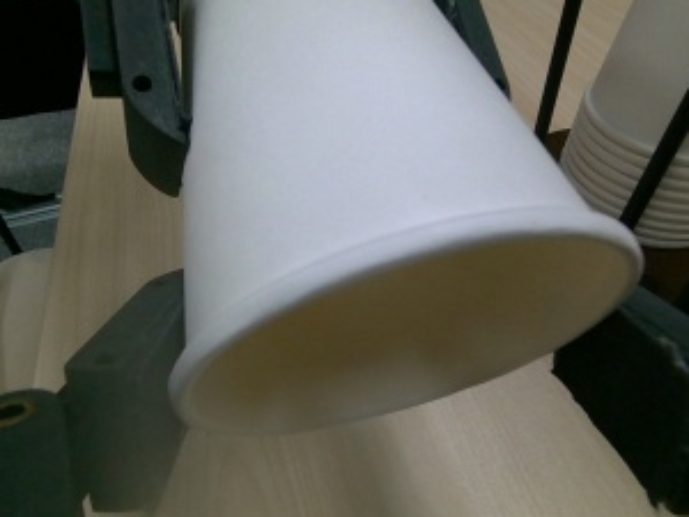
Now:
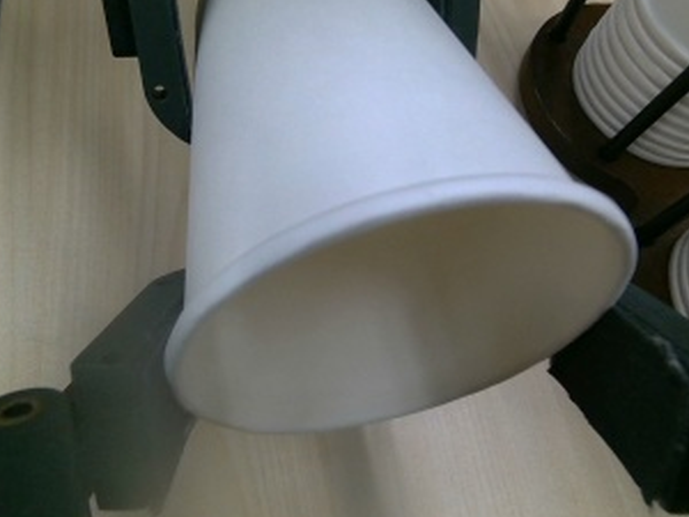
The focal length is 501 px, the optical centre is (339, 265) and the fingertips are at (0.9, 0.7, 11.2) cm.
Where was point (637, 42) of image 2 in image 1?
[604, 149]
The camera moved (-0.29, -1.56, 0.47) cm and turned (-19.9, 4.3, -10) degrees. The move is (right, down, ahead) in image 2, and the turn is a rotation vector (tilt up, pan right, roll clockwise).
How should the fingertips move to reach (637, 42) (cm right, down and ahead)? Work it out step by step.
Match in image 1: (604, 149)
Lens distortion: small
Without the rotation = (604, 149) rotated by (19.9, -4.3, 10) degrees = (623, 5)
Shift in y = 5 - 42 = -37 px
Pixels from centre = 5 - 265 = -260 px
Depth = (focal length · move down - pixels from centre · move ahead) / shift = (501 · (-1.56) - (-260) · 0.47) / (-37) = (-781.56 - (-122.2)) / (-37) = -659.36 / (-37) = 17.8 cm
Right of the camera = (x - centre x) · depth / focal length = (637 - 339) · 17.8 / 501 = 10.6 cm
Down from the camera = (y - centre y) · depth / focal length = (42 - 265) · 17.8 / 501 = -7.9 cm
Offset = (right, down, depth) - fingertips = (10.6, -7.9, 17.8) - (0.9, 0.7, 11.2) = (9.7, -8.6, 6.6) cm
Is that point where the fingertips would close? no
